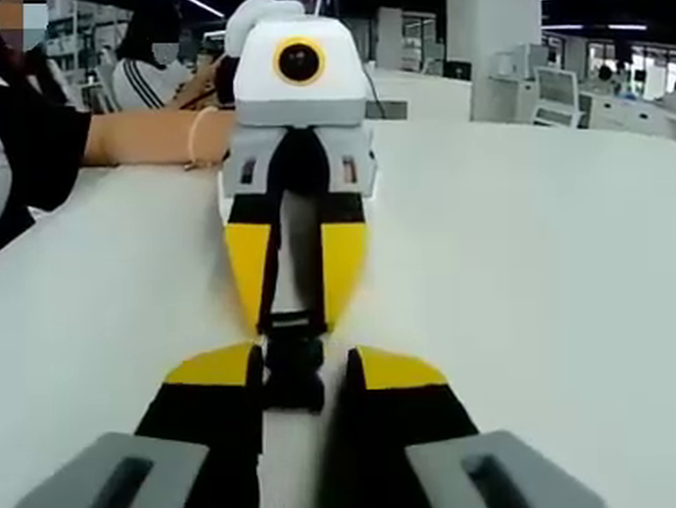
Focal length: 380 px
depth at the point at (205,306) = 0.166 metres
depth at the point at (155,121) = 0.360 metres
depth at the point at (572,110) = 2.534 metres
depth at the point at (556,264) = 0.190 metres
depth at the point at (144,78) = 1.261 metres
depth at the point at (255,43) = 0.187 metres
